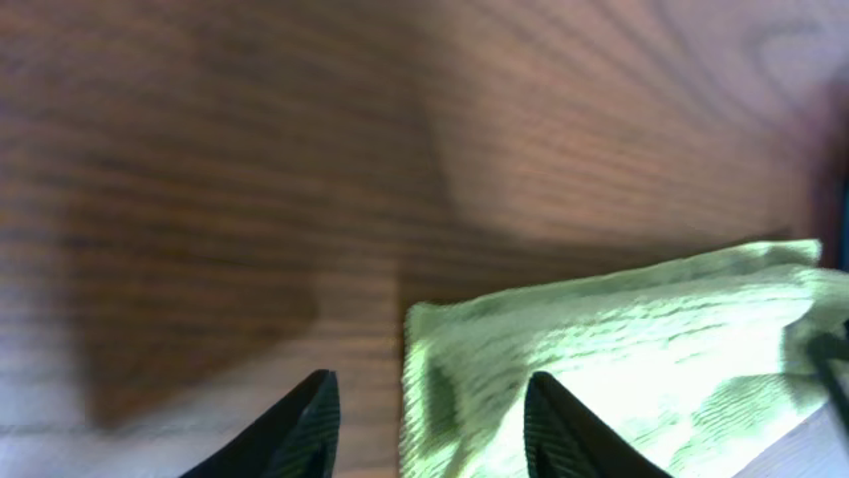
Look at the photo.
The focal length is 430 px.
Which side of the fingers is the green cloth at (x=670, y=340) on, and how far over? 9.7 centimetres to the right.
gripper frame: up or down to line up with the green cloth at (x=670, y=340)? Down.
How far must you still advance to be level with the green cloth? 6.4 centimetres.
